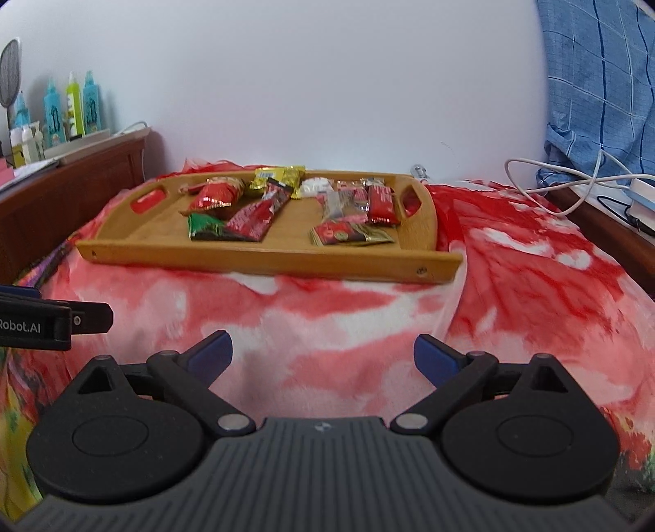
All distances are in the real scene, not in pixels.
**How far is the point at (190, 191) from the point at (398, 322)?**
around 14.2 inches

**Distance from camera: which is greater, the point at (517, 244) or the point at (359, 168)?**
the point at (359, 168)

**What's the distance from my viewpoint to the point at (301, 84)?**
around 22.5 inches

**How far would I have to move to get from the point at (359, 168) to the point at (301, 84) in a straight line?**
around 8.9 inches

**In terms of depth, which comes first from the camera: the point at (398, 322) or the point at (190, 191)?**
the point at (398, 322)

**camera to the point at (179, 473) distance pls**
around 1.5 inches

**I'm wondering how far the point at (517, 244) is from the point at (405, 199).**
around 5.7 inches

